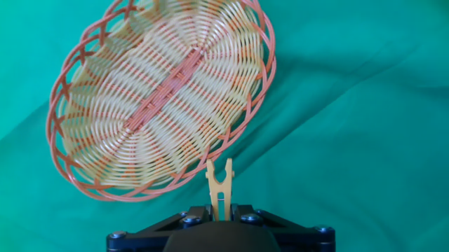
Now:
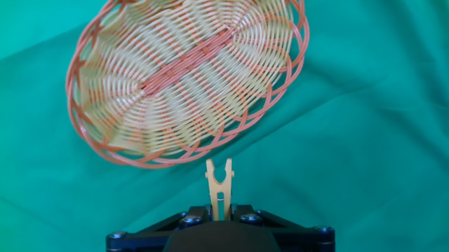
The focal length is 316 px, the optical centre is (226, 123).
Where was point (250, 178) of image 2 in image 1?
[266, 193]
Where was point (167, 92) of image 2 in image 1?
[152, 124]
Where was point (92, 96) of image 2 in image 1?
[80, 144]
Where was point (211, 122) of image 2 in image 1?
[199, 145]
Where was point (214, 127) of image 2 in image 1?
[201, 149]
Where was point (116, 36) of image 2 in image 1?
[90, 86]
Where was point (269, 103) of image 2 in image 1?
[249, 114]
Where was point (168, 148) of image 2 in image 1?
[158, 177]
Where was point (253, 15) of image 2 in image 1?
[218, 28]
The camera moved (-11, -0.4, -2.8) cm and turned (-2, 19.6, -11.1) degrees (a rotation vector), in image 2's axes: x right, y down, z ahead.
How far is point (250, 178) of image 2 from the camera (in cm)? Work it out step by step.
In image 1: (266, 193)
Lens distortion: small
Corrected for the turn = (266, 193) rotated by (2, -19.6, 11.1) degrees = (144, 179)
Shift in x = 144 - 250 = -106 px
Pixels from centre = 144 - 226 = -82 px
Depth = (focal length × move right - pixels from centre × move ahead) / shift = (316 × (-11) - (-82) × (-2.8)) / (-106) = (-3476 - 229.6) / (-106) = -3705.6 / (-106) = 35.0 cm
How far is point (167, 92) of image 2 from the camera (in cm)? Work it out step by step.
In image 1: (152, 124)
Lens distortion: small
Corrected for the turn = (152, 124) rotated by (2, -19.6, 11.1) degrees = (26, 84)
Shift in x = 26 - 167 = -141 px
Pixels from centre = 26 - 226 = -200 px
Depth = (focal length × move right - pixels from centre × move ahead) / shift = (316 × (-11) - (-200) × (-2.8)) / (-141) = (-3476 - 560) / (-141) = -4036 / (-141) = 28.6 cm
